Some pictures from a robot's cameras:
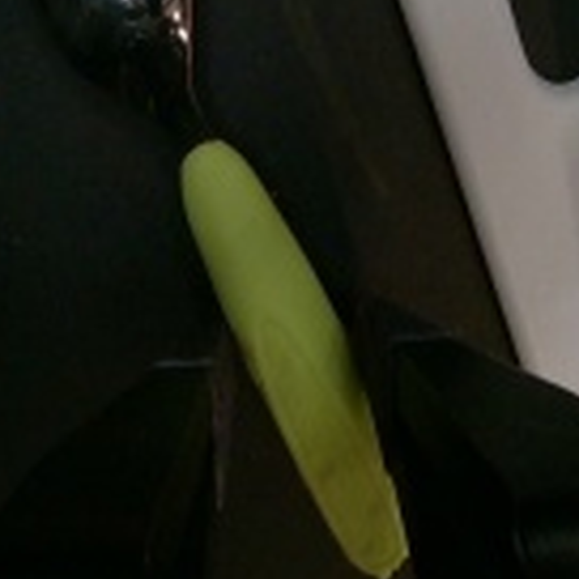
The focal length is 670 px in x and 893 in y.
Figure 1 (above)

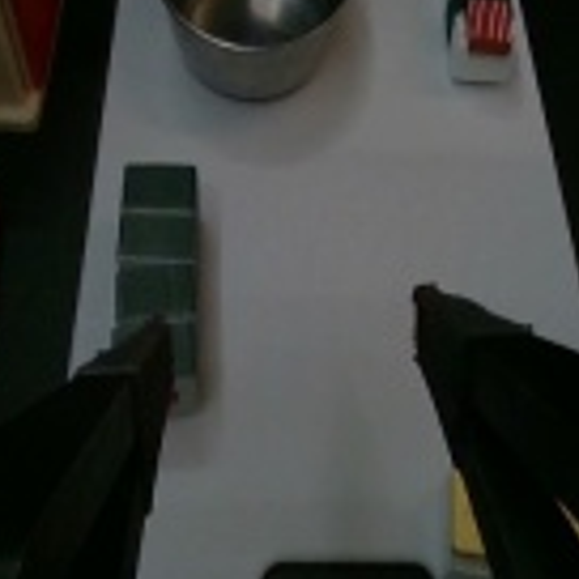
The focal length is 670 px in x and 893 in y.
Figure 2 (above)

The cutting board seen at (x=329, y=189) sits 38.2 cm from the camera.
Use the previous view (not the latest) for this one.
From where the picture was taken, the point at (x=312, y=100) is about 13.8 cm away.
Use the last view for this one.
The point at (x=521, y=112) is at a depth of 41.1 cm.
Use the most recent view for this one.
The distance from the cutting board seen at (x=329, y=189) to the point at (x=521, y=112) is 13.1 cm.
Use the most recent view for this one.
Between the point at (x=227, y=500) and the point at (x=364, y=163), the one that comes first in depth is the point at (x=227, y=500).
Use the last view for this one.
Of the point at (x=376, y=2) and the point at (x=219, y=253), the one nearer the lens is the point at (x=219, y=253).
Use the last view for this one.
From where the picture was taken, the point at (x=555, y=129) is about 41.0 cm away.
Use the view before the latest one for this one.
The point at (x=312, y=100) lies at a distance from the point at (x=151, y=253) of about 4.2 cm.
